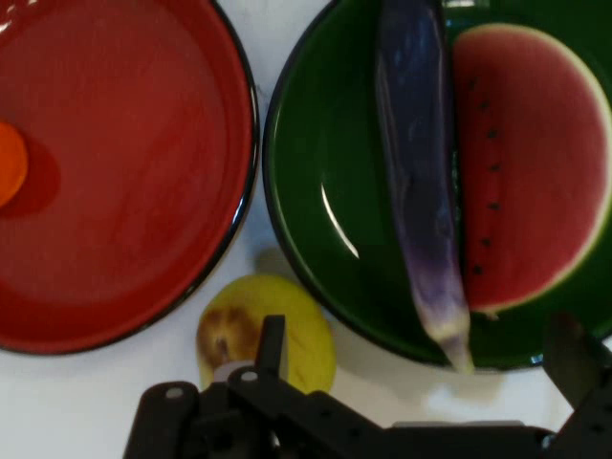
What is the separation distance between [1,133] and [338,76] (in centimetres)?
20.8

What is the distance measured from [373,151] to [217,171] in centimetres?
9.5

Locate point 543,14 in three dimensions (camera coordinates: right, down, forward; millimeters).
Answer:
(132, -119, 325)

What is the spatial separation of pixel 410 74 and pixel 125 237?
195mm

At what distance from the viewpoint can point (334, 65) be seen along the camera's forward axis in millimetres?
337

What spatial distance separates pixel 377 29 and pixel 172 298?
0.184 meters

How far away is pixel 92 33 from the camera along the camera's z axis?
14.74 inches

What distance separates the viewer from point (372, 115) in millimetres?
343

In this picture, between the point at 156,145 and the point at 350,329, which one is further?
the point at 156,145

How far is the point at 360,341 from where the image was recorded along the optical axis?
0.333 meters

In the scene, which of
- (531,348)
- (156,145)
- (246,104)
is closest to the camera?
(531,348)

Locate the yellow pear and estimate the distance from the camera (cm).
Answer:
(304, 335), 28.0 cm

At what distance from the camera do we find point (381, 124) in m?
0.314

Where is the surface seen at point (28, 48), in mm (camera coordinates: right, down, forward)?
(-181, -118, 379)

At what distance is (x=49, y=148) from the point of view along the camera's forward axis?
37.2 centimetres

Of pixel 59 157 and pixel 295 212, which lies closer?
pixel 295 212

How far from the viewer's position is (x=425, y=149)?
0.298 metres

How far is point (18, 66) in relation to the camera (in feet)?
1.246
